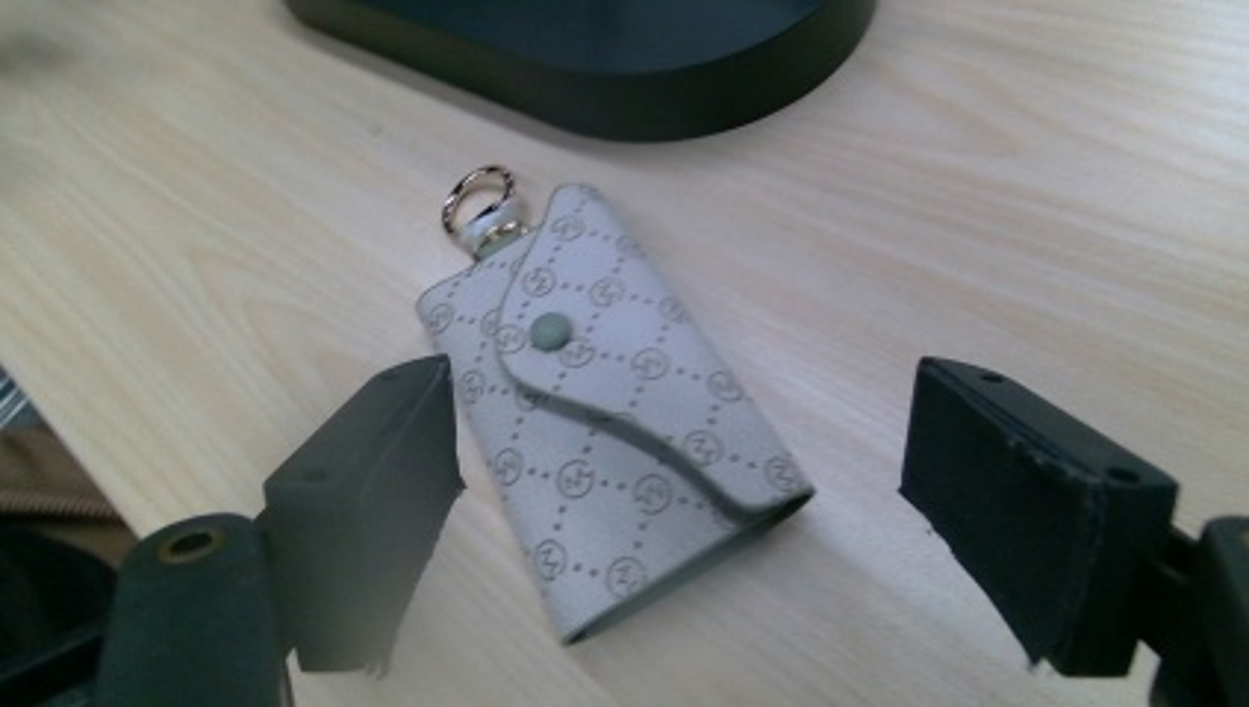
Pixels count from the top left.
Q: The grey patterned key pouch — how wide is it in reality? Roughly is fine. Spell it out.
A: two inches
Q: Quick one: depth of the grey patterned key pouch? Roughly is fine. Spell it out.
A: six inches
